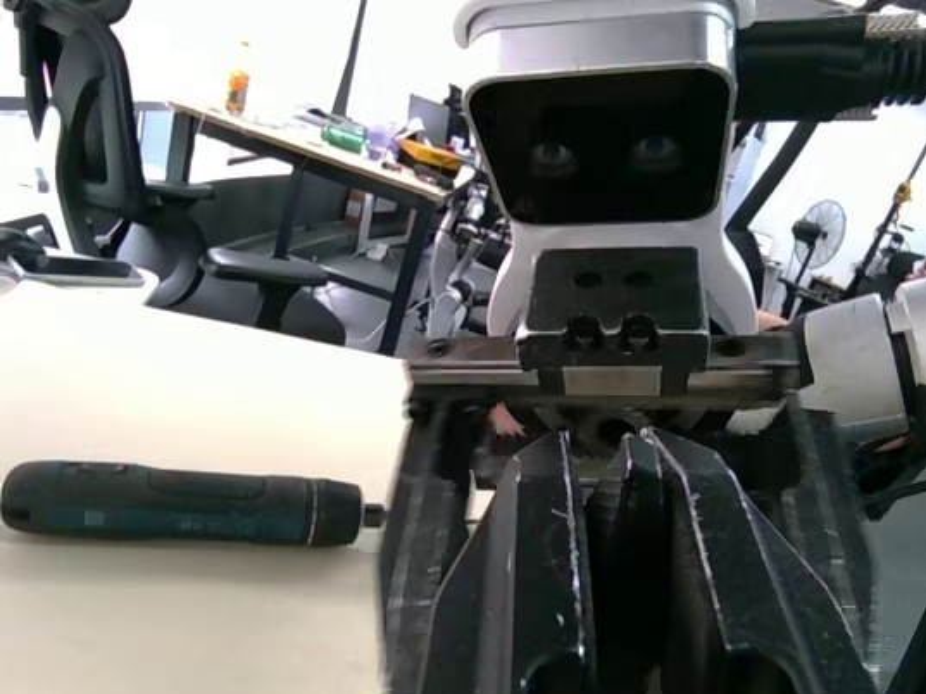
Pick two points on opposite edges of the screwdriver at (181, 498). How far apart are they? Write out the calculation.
Actual span: about 3.5 cm
Opposite edges: (180, 540), (183, 472)
Apparent span = sqrt((183 - 180)^2 + (540 - 472)^2) = 68 px
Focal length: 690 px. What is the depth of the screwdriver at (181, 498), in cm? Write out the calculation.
Distance = focal length * actual span / apparent span = 690 * 3.5 / 68 = 35.5 cm
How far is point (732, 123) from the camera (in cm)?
10.9
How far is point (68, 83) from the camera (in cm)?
126.8
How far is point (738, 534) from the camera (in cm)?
6.7
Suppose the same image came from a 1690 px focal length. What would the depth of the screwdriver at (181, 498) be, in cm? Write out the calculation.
Distance = focal length * actual span / apparent span = 1690 * 3.5 / 68 = 87.0 cm
